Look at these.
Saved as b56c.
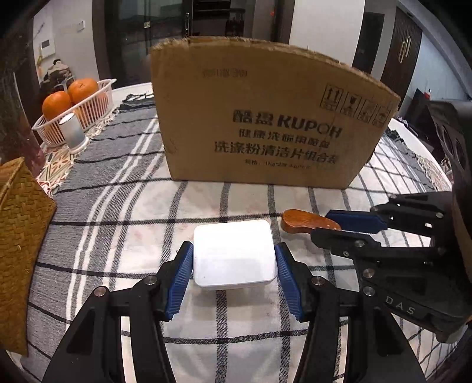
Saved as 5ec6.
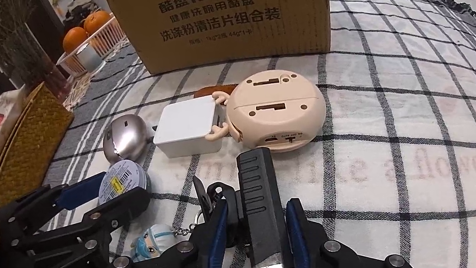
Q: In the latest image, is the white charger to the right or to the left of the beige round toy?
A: left
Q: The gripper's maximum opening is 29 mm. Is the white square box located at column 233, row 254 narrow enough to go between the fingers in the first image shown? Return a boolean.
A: false
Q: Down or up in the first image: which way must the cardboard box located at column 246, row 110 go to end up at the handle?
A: down
